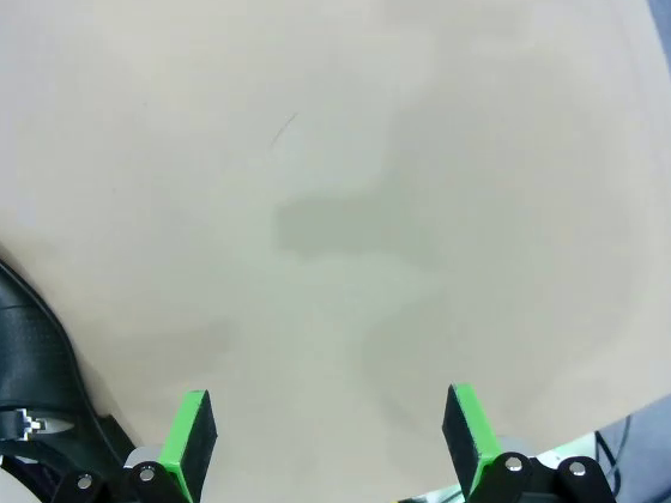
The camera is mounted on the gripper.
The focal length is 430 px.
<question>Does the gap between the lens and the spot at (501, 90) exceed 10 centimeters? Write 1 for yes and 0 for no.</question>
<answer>1</answer>
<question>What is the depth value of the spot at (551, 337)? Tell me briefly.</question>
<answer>The depth is 28.2 centimeters.</answer>
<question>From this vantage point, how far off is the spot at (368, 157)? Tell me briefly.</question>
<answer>Around 24.6 centimeters.</answer>
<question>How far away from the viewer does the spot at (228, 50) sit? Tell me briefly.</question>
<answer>The camera is 22.7 centimeters from the spot at (228, 50).</answer>
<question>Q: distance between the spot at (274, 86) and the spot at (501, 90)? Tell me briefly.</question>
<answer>Straight line: 13.0 centimeters.</answer>
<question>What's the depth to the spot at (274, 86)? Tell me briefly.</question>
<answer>That's 23.4 centimeters.</answer>
